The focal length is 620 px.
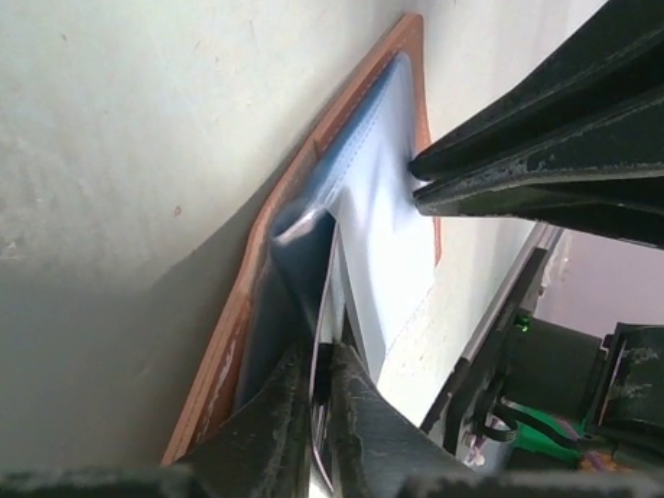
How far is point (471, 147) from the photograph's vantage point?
166mm

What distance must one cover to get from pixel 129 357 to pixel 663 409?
352mm

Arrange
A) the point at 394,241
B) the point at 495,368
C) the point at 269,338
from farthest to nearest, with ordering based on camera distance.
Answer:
the point at 495,368 > the point at 394,241 > the point at 269,338

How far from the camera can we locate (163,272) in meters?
0.109

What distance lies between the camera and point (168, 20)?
9.5cm

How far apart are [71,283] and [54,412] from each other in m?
0.021

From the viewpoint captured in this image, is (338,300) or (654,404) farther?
(654,404)

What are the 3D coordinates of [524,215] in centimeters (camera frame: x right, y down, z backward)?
(5.5, -0.9, -17.8)

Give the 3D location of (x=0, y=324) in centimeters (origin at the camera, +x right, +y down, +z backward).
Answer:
(-4.5, 1.0, -8.2)

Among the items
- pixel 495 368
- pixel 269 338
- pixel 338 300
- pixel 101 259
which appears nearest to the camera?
pixel 101 259

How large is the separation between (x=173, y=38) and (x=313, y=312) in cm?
6.9

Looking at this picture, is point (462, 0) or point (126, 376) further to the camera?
point (462, 0)

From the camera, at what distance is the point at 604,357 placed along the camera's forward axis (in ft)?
1.331

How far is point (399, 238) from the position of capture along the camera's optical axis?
0.192m

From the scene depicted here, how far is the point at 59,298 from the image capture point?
0.090 metres

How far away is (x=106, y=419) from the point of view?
105mm

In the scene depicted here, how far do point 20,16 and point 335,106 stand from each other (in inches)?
3.25

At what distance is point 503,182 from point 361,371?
65 mm

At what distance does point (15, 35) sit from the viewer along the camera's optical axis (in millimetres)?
74

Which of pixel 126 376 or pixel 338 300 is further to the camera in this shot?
pixel 338 300

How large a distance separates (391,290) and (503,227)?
0.621 feet

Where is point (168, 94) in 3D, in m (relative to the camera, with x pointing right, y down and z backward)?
(-0.026, -0.024, -0.099)

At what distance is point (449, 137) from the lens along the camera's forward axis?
171mm
